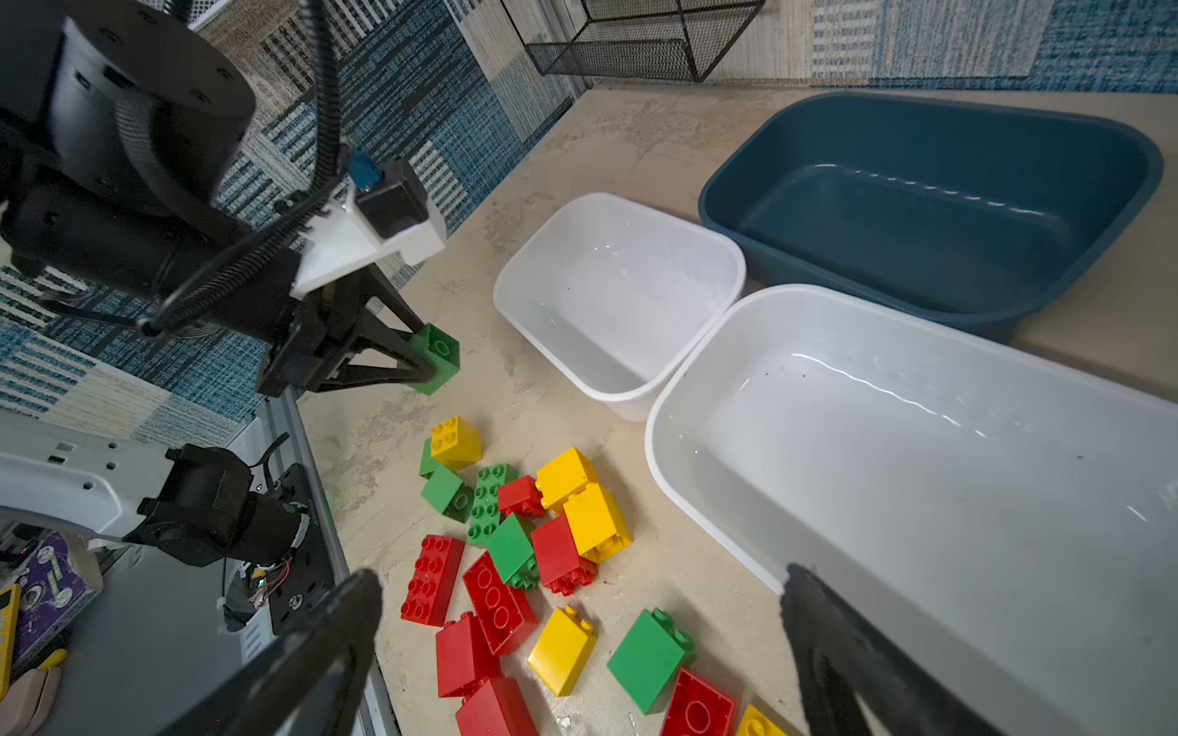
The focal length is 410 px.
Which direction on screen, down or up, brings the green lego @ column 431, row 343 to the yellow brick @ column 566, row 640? down
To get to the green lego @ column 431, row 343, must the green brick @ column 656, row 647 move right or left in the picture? left
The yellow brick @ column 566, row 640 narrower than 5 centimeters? Yes.
